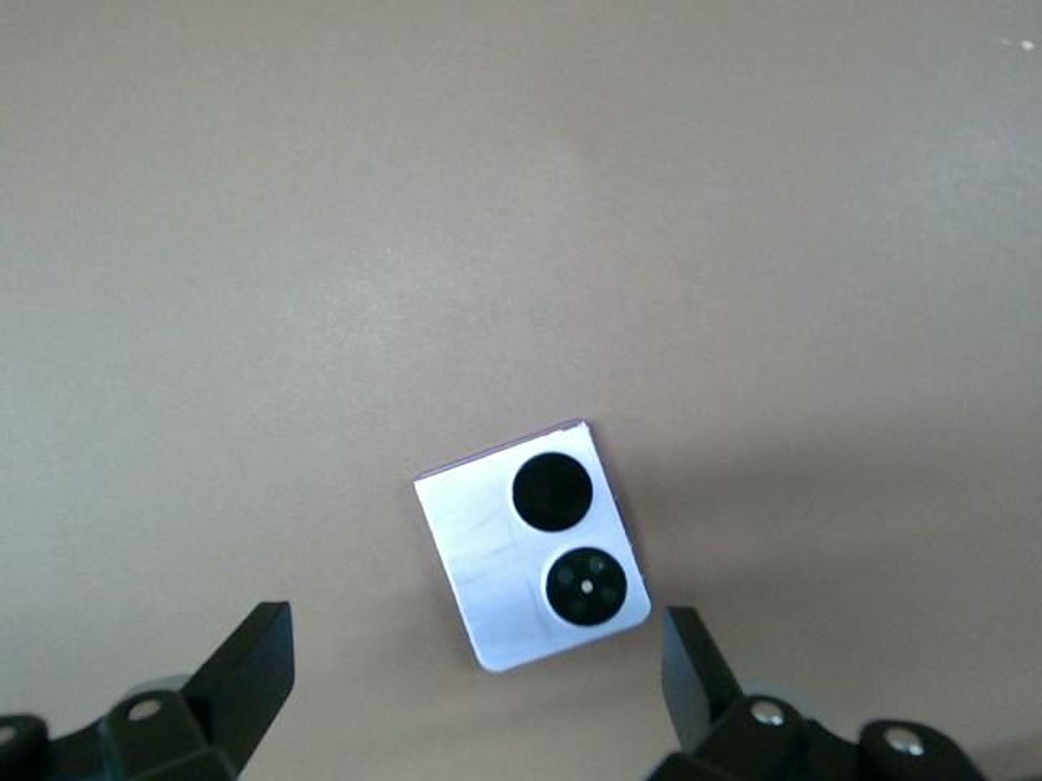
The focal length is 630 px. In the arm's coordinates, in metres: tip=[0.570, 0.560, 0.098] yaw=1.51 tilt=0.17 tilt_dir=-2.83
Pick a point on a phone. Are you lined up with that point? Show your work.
Phone: pixel (534, 547)
Going straight down, the gripper lands at: (509, 553)
Offset right in the image ≈ 0.010 m
Offset up in the image ≈ 0.003 m
Image right, in the arm's axes = (cos(yaw), sin(yaw)) = (cos(1.51), sin(1.51)) = (0.061, 0.998)
Image up, in the arm's axes = (-sin(yaw), cos(yaw)) = (-0.998, 0.061)
Move = offset right × image right + offset up × image up = 0.010 × (0.061, 0.998) + 0.003 × (-0.998, 0.061) = (-0.002, 0.010) m
Target = tip + move = (0.570, 0.560) + (-0.002, 0.010) = (0.568, 0.570) m
Distance to move = √((-0.002)² + 0.010²) = 0.010 m
Lined up (within 0.02 m)? 0.010 < 0.02, so yes
